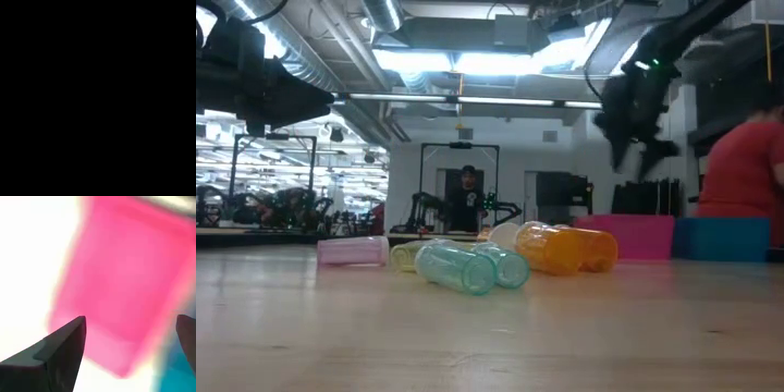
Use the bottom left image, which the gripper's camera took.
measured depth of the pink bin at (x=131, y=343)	0.26 m
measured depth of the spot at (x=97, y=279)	0.25 m
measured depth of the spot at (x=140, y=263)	0.23 m
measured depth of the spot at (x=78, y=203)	0.24 m
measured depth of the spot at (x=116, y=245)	0.23 m
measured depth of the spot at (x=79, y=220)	0.24 m
